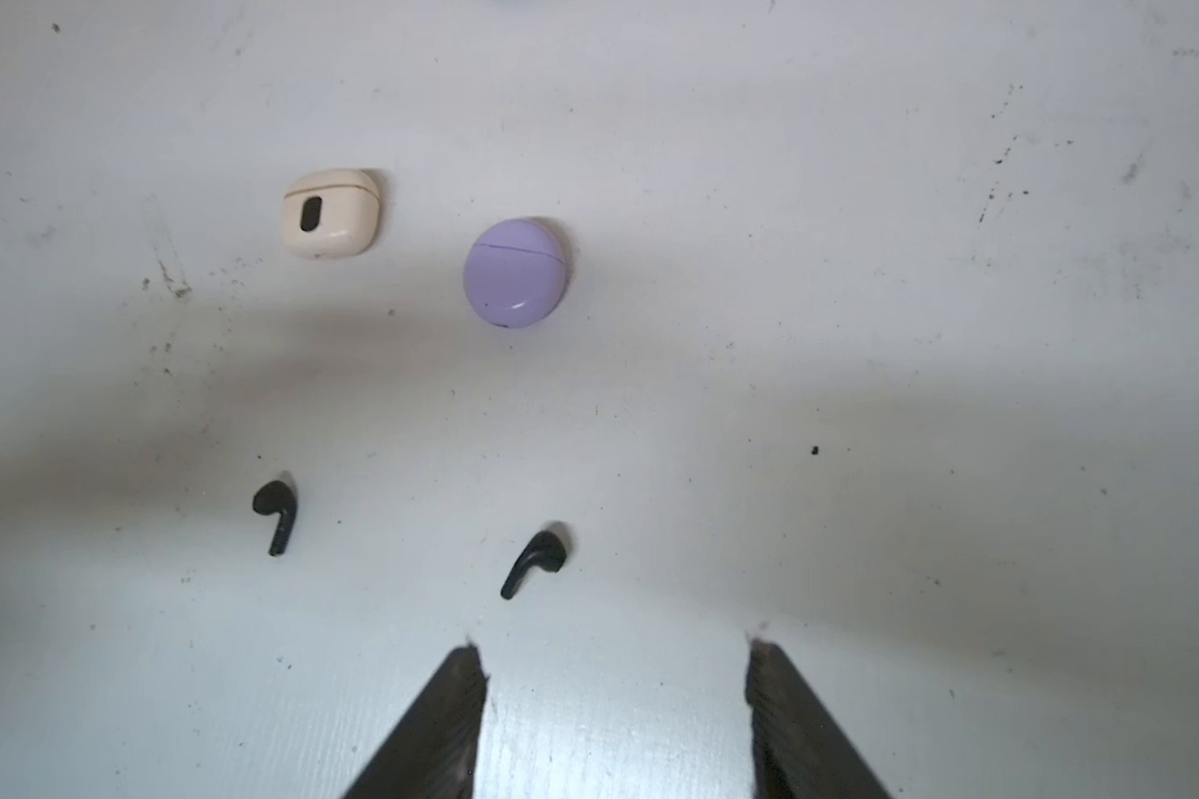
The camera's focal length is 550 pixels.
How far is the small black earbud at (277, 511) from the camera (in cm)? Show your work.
True span ≈ 2.8 cm
Edge pixels: (267, 483), (288, 541)
Span in pixels = √((288 − 267)² + (541 − 483)²) = 62 px
Depth = focal length × true span ÷ span in pixels = 550 × 2.8 ÷ 62 = 24.8 cm
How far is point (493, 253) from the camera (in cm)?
25.4
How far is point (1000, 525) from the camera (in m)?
0.196
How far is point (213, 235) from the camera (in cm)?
33.0
